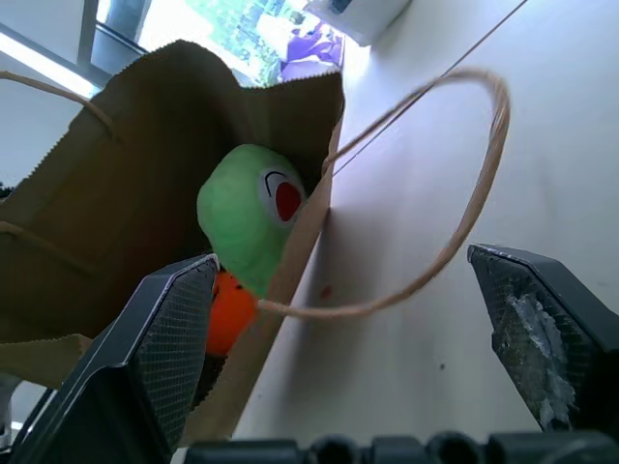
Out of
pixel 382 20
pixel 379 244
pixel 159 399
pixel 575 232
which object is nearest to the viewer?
pixel 159 399

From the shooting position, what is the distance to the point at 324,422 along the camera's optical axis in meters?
0.191

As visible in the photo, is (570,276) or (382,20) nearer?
(570,276)

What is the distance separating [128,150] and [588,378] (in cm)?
29.9

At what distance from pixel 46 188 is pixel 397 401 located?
261mm

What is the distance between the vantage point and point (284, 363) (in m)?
0.249

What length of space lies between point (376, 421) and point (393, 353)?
30 millimetres

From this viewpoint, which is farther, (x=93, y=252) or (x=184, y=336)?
(x=93, y=252)

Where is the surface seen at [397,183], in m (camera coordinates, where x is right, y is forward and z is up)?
(0.061, 0.248, 0.032)

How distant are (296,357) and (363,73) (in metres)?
0.340

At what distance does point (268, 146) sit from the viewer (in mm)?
275

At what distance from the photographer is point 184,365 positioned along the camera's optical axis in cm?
7.8

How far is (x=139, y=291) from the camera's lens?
0.076 meters

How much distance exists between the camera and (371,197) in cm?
26.9

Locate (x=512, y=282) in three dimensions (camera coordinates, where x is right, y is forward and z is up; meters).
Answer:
(0.045, 0.082, -0.011)

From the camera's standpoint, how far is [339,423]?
0.599 ft

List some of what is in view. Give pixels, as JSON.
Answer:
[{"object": "orange plush toy", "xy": [230, 324]}]

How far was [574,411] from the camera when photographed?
6.5cm
